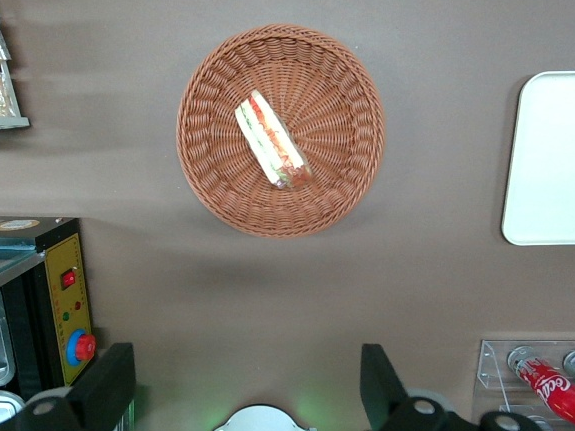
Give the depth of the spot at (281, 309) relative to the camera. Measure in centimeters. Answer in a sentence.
From where the picture was taken, the spot at (281, 309) is about 67.3 cm away.
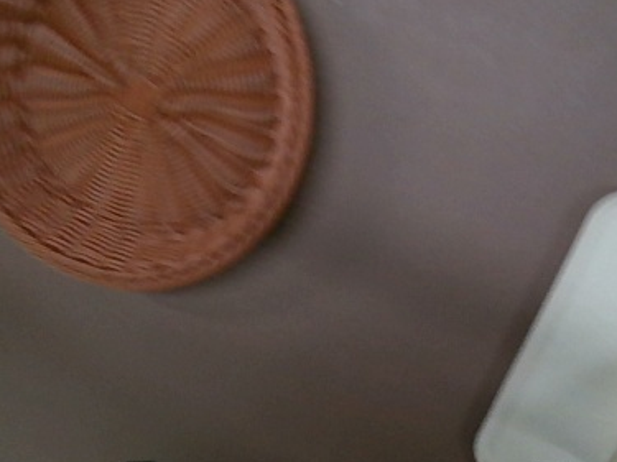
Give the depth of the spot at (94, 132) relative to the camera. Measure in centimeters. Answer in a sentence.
From where the picture was taken, the spot at (94, 132) is about 55.1 cm away.
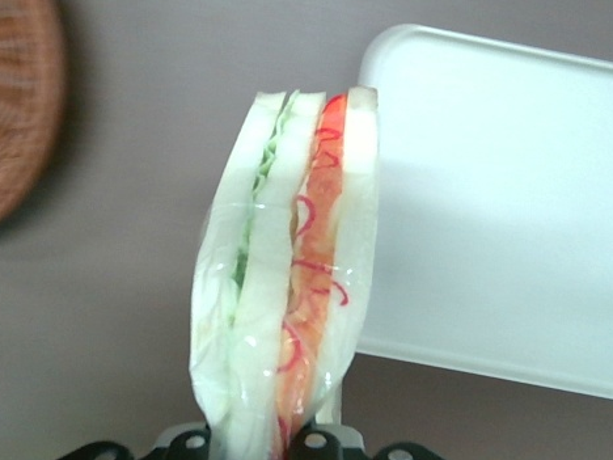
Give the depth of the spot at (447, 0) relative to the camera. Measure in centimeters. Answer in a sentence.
From where the picture was taken, the spot at (447, 0) is about 36.6 cm away.
